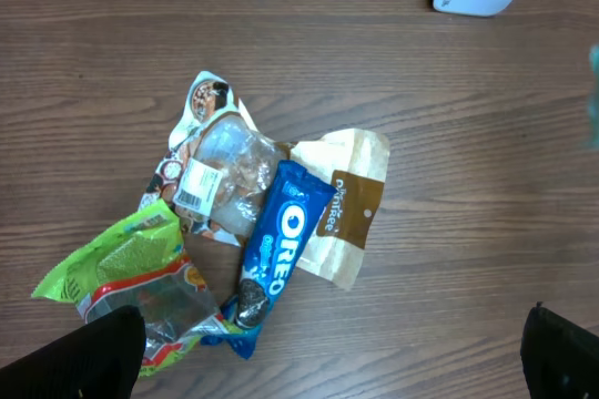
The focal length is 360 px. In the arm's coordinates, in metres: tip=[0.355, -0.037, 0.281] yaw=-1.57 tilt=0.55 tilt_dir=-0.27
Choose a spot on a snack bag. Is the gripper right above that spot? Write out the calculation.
Snack bag: pixel (131, 269)
Spot straight below the gripper: (286, 256)
Error right in the picture ≈ -0.133 m
Error up in the picture ≈ -0.012 m
Picture right, in the arm's axes = (cos(yaw), sin(yaw)) = (cos(-1.57), sin(-1.57)) = (0.001, -1.000)
Picture up, in the arm's axes = (-sin(yaw), cos(yaw)) = (1.000, 0.001)
Move = error right * picture right + error up * picture up = -0.133 * (0.001, -1.000) + (-0.012) * (1.000, 0.001) = (-0.012, 0.133) m
Goal = tip + move = (0.355, -0.037) + (-0.012, 0.133) = (0.343, 0.096) m
Distance to move = sqrt((-0.012)^2 + 0.133^2) = 0.134 m
Lined up (within 0.02 m)? 0.134 >= 0.02, so no
